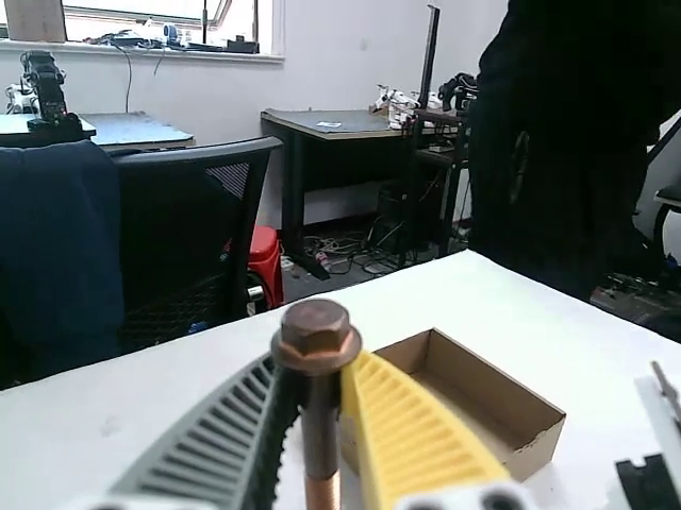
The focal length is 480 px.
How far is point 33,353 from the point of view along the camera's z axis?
0.703 metres

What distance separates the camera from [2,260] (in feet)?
2.083

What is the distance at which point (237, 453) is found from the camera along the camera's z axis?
0.289 ft

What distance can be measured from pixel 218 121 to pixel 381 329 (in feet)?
6.524

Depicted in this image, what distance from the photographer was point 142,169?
732 millimetres

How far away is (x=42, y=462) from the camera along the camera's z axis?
18.63 inches

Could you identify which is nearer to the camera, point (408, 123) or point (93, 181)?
point (93, 181)

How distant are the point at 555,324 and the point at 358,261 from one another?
191.8cm

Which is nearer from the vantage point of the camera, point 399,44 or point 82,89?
point 82,89

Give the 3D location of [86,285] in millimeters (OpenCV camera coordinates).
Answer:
(-360, 38, 681)

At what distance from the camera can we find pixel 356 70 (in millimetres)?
2803

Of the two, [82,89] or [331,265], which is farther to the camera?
[331,265]

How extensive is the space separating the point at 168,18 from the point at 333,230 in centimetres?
143.5

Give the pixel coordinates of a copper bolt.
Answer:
(315,338)

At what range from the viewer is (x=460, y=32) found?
10.095ft

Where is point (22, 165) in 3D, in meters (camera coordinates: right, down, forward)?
(-0.407, -0.119, 0.614)

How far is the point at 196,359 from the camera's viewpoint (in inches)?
24.82

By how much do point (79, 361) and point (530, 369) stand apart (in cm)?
65.6
